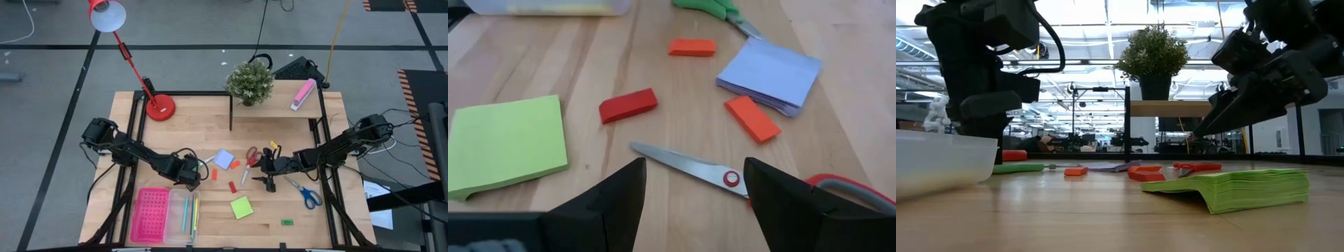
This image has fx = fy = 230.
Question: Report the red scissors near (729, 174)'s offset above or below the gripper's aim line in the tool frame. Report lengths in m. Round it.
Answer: The tool-frame vertical offset from the gripper line to the red scissors near (729, 174) comes out to 0.03 m down.

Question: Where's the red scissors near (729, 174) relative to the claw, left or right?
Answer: For alignment with the red scissors near (729, 174), the direction of travel is right.

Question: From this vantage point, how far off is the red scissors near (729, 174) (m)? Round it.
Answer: Along the camera's viewing axis, the red scissors near (729, 174) are 0.15 m out.

